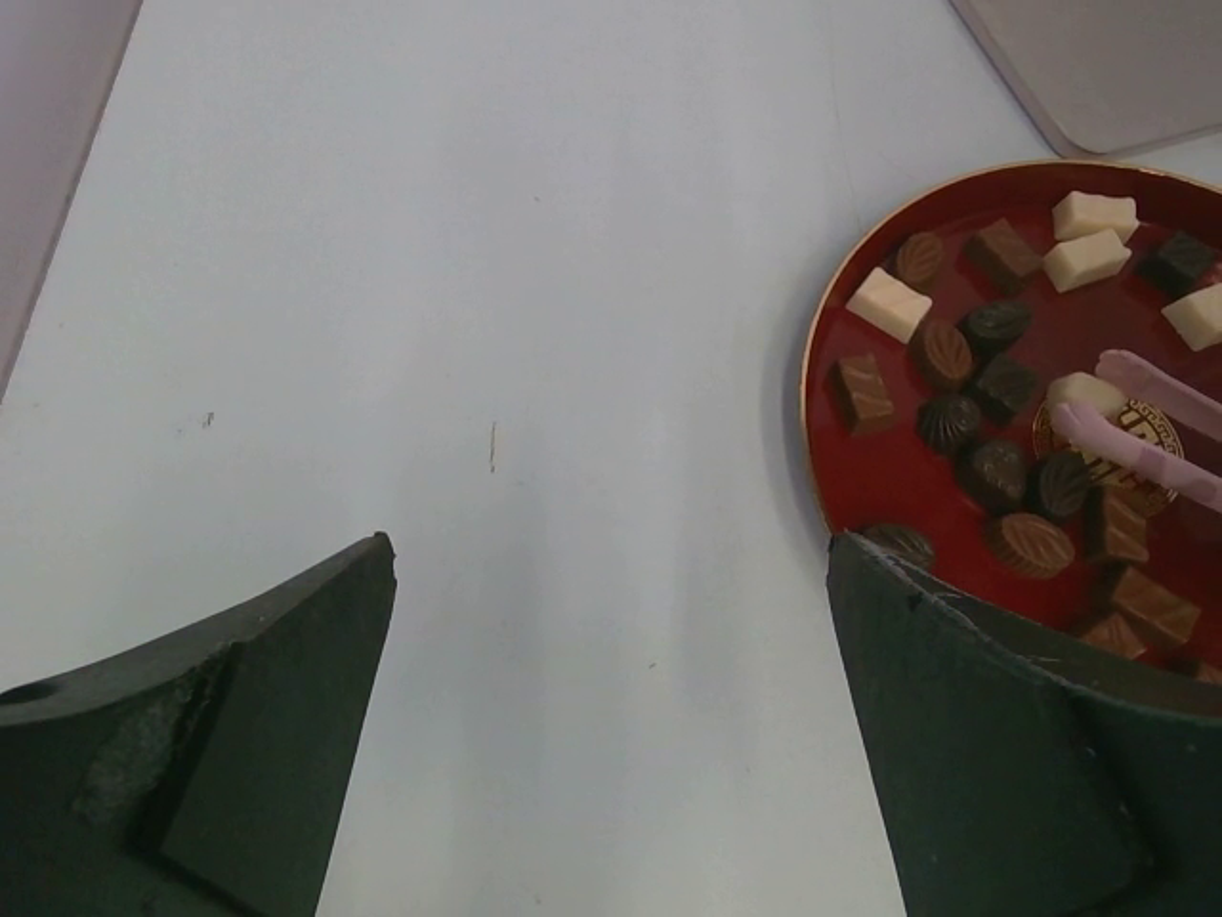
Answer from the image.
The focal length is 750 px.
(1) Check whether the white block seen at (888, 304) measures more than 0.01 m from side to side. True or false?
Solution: True
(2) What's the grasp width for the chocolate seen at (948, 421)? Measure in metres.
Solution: 0.027
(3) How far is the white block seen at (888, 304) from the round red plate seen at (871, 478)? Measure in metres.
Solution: 0.088
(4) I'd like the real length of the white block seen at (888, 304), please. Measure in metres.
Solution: 0.033
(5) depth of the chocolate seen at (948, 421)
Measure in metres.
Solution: 0.339
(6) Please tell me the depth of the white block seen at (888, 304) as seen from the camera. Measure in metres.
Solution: 0.362
